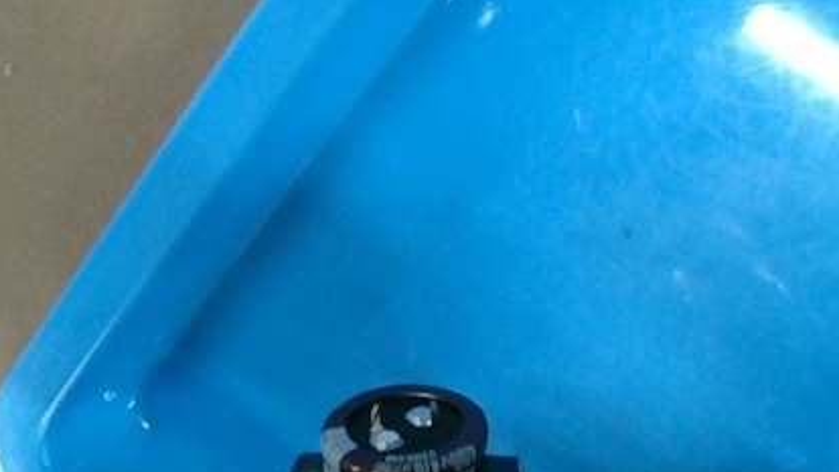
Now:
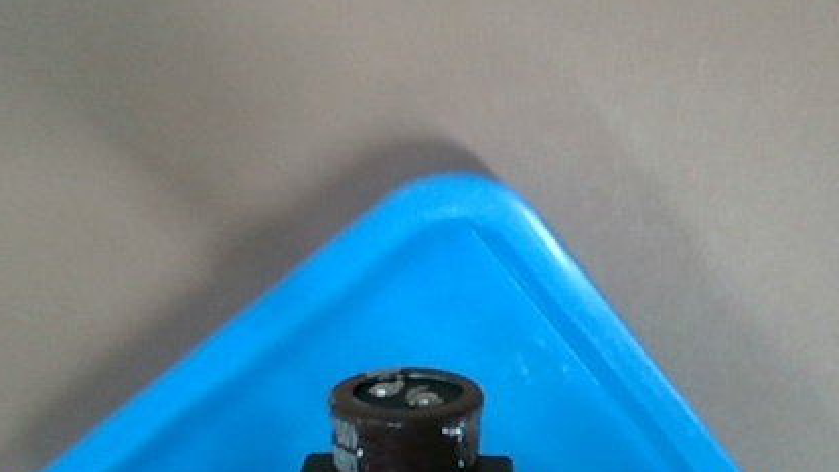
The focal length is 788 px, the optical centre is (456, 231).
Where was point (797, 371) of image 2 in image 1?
out of view
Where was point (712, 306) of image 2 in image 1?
out of view
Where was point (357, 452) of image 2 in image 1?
moved
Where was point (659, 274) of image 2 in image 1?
out of view
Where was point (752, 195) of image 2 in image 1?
out of view
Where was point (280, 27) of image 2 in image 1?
out of view
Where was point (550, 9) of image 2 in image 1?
out of view
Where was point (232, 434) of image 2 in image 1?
[362, 222]
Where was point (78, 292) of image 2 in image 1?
[81, 10]
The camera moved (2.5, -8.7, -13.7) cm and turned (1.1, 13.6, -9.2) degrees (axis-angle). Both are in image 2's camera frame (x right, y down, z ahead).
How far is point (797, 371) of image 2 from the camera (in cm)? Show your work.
Match in image 1: out of view, so can't triangulate
Depth by eye ≈ 33.0 cm
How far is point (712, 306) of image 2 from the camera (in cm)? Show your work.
Match in image 1: out of view, so can't triangulate
Depth by eye ≈ 31.9 cm
